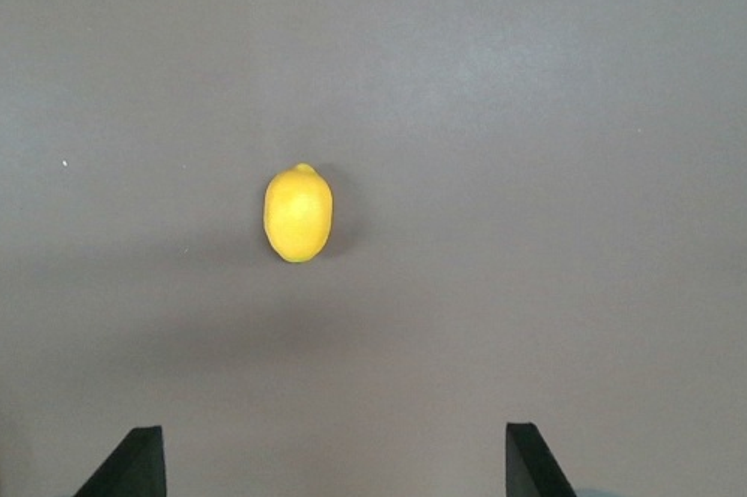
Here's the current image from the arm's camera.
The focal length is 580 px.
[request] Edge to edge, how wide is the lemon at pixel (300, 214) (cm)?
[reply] around 6.2 cm
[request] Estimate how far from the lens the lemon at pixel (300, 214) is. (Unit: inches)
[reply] around 20.2 in
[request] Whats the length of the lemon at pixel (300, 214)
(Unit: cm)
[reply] around 9.1 cm
